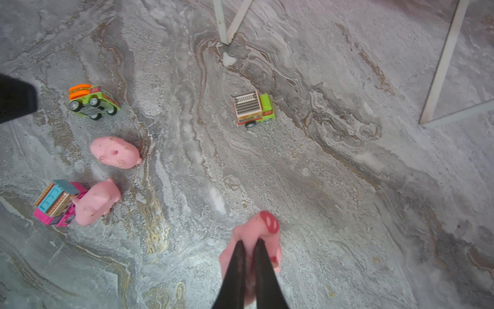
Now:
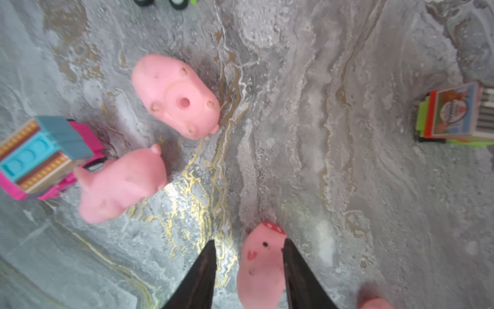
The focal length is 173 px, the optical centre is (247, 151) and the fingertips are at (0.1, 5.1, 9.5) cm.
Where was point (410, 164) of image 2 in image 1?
[249, 140]
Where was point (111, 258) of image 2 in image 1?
[99, 253]
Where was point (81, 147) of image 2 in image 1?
[74, 189]
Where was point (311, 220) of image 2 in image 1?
[205, 190]
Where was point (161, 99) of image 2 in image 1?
[104, 154]
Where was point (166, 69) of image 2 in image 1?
[103, 141]
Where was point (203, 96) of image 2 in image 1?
[122, 146]
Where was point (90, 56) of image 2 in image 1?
[76, 150]
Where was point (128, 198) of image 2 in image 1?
[97, 204]
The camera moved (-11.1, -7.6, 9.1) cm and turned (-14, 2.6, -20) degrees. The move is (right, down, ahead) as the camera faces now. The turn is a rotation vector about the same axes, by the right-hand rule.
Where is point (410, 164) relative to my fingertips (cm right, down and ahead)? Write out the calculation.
In image 1: (249, 140)
Lens distortion: small
Corrected for the turn = (249, 140) rotated by (14, -2.6, 20) degrees = (253, 97)
Parallax in x = 253 - 410 = -157 px
Pixels from centre = 253 - 247 = 6 px
Depth = (focal length * move right - pixels from centre * move ahead) / parallax = (173 * (-11.1) - 6 * 9.1) / (-157) = (-1920.3 - 54.6) / (-157) = -1974.9 / (-157) = 12.6 cm
Right of the camera = (x - centre x) * depth / focal length = (410 - 247) * 12.6 / 173 = 11.9 cm
Down from the camera = (y - centre y) * depth / focal length = (164 - 151) * 12.6 / 173 = 0.9 cm
From the fingertips = (right, down, depth) - fingertips = (11.9, 0.9, 12.6) - (0.1, 5.1, 9.5) = (11.8, -4.2, 3.1) cm
Between the fingers? no
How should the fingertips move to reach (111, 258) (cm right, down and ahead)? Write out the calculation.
In image 1: (99, 253)
Lens distortion: small
Corrected for the turn = (99, 253) rotated by (14, -2.6, 20) degrees = (78, 152)
Parallax in y = 152 - 258 = -106 px
Pixels from centre = 152 - 151 = 1 px
Depth = (focal length * move down - pixels from centre * move ahead) / parallax = (173 * (-7.6) - 1 * 9.1) / (-106) = (-1314.8 - 9.1) / (-106) = -1323.9 / (-106) = 12.5 cm
Right of the camera ≈ -9.8 cm
Down from the camera ≈ 7.2 cm
From the fingertips = (right, down, depth) - fingertips = (-9.8, 7.2, 12.5) - (0.1, 5.1, 9.5) = (-9.9, 2.1, 3.0) cm
Between the fingers? no
